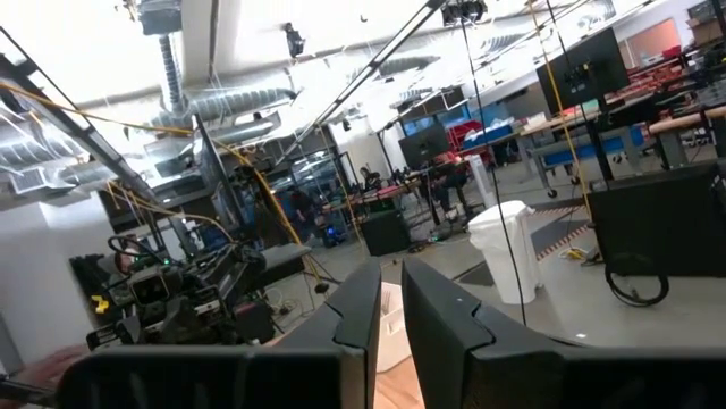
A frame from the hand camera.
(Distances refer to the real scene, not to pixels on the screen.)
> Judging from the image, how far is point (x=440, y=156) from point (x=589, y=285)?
about 107.6 in
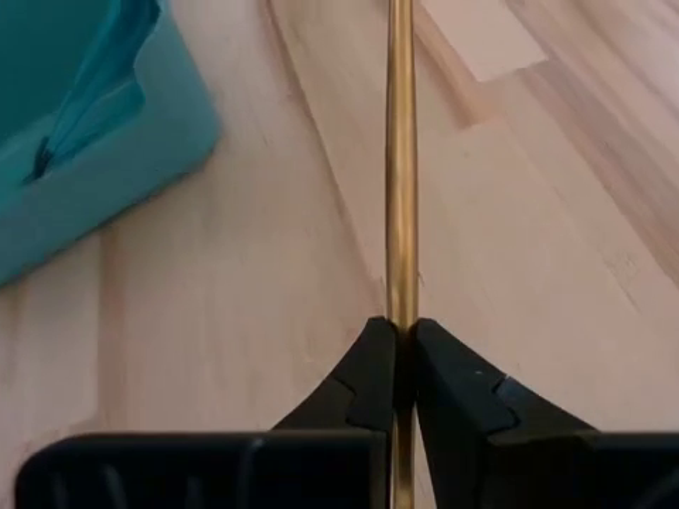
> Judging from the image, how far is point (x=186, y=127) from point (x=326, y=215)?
about 3.5 in
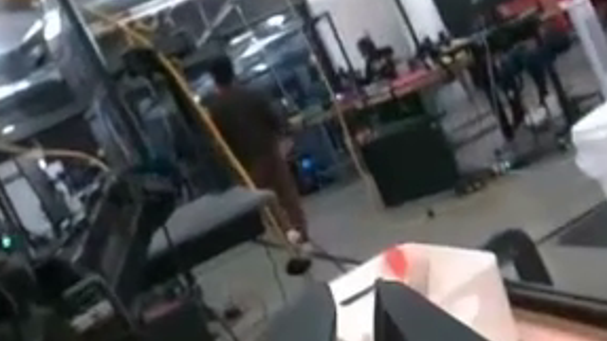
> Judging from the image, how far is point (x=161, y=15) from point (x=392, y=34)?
about 69.5 in
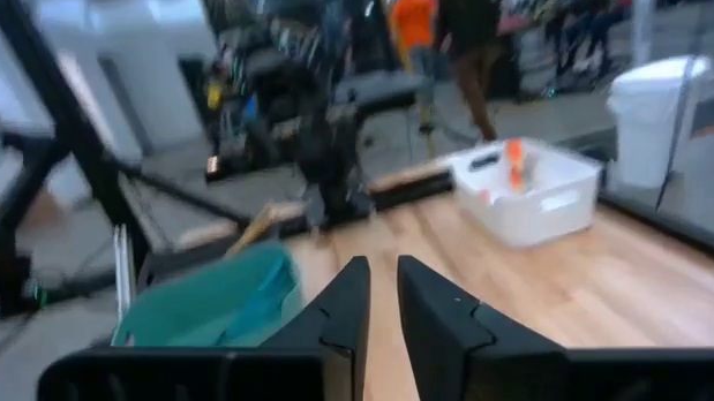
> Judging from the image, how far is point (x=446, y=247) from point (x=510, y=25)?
about 194.0 in
